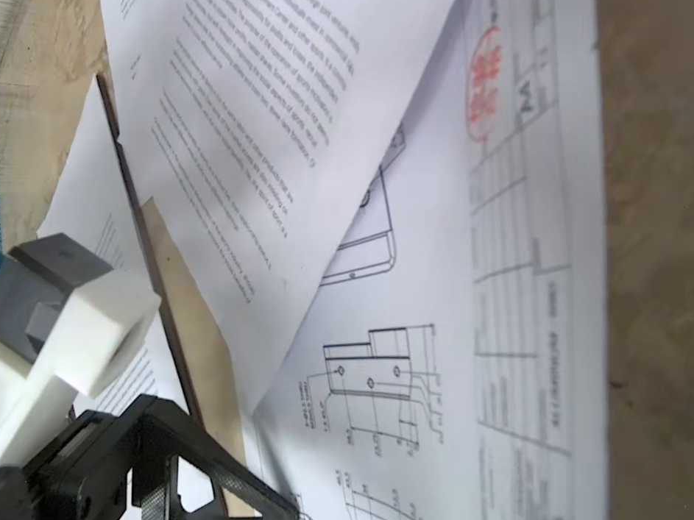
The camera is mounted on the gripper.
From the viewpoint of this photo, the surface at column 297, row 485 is 22.3 centimetres away.
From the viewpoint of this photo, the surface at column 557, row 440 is 14.5 centimetres away.
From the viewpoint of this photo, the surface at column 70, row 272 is 14.9 centimetres away.
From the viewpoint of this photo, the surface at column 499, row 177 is 14.7 centimetres away.
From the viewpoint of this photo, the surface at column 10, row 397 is 15.4 centimetres away.
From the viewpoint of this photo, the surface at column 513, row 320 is 14.9 centimetres away.
